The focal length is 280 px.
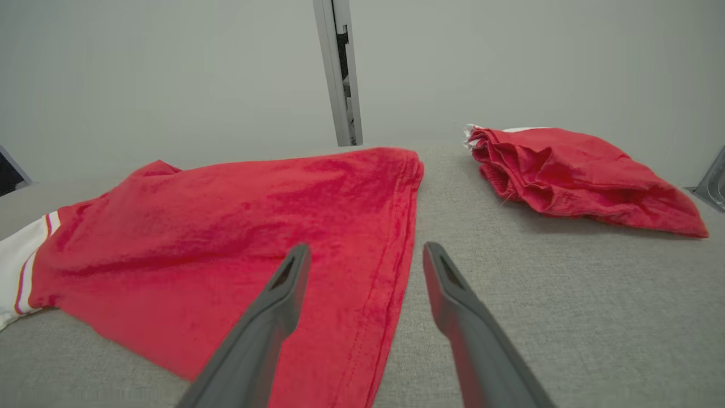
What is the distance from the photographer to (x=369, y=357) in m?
0.161

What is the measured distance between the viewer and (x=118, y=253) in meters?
0.224

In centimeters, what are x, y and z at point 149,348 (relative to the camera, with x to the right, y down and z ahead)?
(-14.0, 9.6, 18.3)

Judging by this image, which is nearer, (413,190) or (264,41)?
(413,190)

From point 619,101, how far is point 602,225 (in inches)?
24.28

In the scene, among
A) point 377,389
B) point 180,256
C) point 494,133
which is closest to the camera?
point 377,389

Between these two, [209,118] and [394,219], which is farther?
[209,118]

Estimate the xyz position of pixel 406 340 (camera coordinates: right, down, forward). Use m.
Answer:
(0.029, 0.083, 0.170)

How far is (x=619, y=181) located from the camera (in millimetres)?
212

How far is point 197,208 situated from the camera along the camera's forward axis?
0.223m

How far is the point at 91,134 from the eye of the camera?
74.6 centimetres

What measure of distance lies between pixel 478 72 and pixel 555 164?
497mm

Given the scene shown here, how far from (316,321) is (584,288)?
182 mm

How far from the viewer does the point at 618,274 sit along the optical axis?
0.193 meters

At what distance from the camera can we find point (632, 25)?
0.534 metres

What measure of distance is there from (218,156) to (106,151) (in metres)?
0.330

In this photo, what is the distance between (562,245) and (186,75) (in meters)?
0.784

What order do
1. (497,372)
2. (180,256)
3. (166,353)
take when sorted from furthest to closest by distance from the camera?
(180,256) > (166,353) > (497,372)

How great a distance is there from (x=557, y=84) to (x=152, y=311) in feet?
2.646

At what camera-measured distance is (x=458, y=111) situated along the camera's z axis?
2.211 feet

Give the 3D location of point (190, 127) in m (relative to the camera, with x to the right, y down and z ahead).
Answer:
(-0.440, -0.197, 0.725)

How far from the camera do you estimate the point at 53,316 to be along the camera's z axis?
21.2 centimetres

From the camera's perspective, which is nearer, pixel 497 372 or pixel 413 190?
pixel 497 372
